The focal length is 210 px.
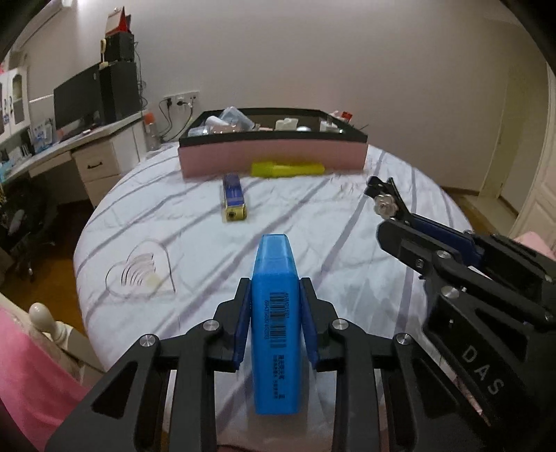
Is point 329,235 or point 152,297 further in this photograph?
point 329,235

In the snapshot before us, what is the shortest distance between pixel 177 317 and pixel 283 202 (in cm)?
15.5

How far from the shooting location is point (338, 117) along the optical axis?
1219 millimetres

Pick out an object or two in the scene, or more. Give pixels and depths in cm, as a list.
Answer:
- blue case [276,323]: 9.4 cm
- tray [275,158]: 28.5 cm
- yellow marker [288,169]: 27.5 cm
- bed [312,222]: 20.1 cm

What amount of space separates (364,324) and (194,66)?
1.493 meters

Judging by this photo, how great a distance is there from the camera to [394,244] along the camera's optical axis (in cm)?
10.3

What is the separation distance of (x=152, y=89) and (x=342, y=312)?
1571 mm

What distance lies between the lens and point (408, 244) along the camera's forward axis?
3.57 inches

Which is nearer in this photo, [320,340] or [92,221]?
[320,340]

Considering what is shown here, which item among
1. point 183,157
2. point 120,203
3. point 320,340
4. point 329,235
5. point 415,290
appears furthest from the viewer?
point 183,157

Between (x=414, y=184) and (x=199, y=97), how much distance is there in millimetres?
1347

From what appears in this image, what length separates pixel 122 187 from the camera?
25.6 cm

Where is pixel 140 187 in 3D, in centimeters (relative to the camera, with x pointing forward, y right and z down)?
(25.3, -18.3, -5.8)

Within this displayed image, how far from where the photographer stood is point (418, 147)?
4.985 feet

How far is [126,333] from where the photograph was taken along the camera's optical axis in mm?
104

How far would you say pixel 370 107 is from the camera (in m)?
1.290

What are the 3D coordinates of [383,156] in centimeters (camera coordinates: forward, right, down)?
(36.9, 22.0, -14.4)

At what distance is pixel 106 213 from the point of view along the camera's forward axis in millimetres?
206
